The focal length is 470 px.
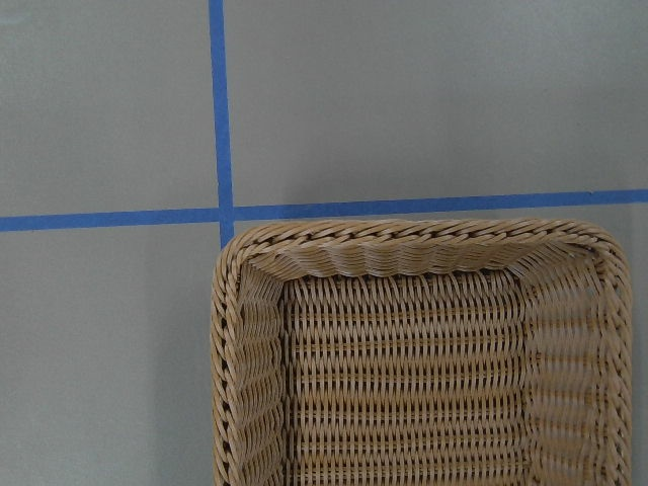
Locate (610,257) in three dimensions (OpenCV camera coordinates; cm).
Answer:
(16.9, 0.8, 27.8)

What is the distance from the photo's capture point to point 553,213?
347 mm

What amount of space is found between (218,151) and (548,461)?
31.0cm

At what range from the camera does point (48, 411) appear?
1.076ft

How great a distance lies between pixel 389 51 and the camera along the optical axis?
13.45 inches

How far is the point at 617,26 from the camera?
350mm

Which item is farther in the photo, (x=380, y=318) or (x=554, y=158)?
(x=554, y=158)

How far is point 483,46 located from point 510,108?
0.165 ft

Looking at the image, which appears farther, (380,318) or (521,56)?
(521,56)

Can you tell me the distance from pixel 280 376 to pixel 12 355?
0.620 feet

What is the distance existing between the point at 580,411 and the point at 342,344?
156 mm

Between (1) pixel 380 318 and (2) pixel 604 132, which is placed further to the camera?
(2) pixel 604 132

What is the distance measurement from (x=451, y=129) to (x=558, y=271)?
0.124 metres

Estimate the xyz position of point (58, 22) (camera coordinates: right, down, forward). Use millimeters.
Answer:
(-188, -157, 330)

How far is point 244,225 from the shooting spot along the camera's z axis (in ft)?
1.101

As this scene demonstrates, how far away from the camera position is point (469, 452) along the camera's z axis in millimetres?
323

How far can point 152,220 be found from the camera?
332 millimetres

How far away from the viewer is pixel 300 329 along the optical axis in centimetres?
32.4

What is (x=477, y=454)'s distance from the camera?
0.323 meters

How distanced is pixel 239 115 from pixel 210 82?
0.103 ft

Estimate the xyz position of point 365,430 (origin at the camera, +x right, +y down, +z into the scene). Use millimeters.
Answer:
(28, 128, 323)
